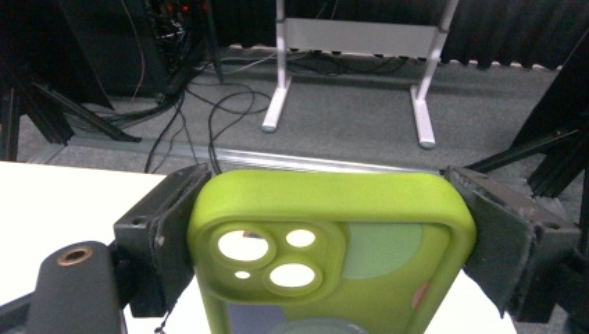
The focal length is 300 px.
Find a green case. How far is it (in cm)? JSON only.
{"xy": [329, 252], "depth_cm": 7.8}
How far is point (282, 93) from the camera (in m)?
1.65
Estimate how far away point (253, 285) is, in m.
0.08
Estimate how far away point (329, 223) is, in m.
0.07
